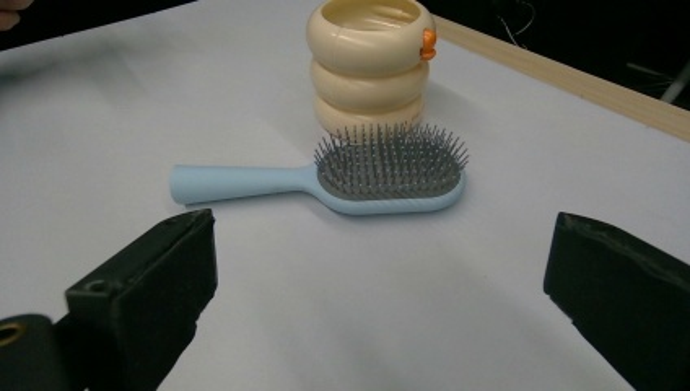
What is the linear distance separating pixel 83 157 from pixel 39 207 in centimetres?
6.1

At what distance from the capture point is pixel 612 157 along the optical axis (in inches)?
11.78

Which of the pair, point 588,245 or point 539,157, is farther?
point 539,157

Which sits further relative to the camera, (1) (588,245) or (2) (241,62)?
(2) (241,62)

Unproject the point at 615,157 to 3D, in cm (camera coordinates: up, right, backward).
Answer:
(3.2, 23.1, -29.9)

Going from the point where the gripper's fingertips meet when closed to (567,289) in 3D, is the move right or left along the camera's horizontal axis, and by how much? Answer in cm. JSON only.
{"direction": "right", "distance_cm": 4.1}

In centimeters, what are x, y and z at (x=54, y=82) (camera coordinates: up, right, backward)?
(13.3, -34.2, -41.4)

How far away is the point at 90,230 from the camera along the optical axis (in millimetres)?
265

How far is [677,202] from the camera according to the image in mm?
263

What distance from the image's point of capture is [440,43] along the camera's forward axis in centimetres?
44.4

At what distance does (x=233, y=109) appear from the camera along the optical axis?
0.362 metres

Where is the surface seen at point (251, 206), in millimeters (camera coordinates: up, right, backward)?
(-8, -72, -275)

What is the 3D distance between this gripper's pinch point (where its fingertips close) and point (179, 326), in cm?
6.2

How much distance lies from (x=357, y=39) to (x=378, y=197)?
4.48 inches

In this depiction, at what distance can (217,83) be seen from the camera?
39.9cm

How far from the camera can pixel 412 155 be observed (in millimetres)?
272

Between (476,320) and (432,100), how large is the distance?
0.229 metres

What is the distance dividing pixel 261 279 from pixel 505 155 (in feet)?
0.735

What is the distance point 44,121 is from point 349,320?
0.378m

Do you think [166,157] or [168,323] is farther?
[166,157]

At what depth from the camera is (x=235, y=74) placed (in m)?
0.412

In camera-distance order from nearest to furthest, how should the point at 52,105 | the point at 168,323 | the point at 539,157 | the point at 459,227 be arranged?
the point at 168,323 < the point at 459,227 < the point at 539,157 < the point at 52,105

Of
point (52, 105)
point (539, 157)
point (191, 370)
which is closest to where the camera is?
point (191, 370)

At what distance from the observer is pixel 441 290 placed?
0.221 m

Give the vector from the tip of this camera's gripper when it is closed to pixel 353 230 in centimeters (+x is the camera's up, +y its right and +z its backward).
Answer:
(-1.9, -0.2, -14.3)

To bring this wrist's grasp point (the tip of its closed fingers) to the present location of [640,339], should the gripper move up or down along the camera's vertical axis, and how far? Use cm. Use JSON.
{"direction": "down", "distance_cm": 2.0}

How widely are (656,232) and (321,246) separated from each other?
234 mm
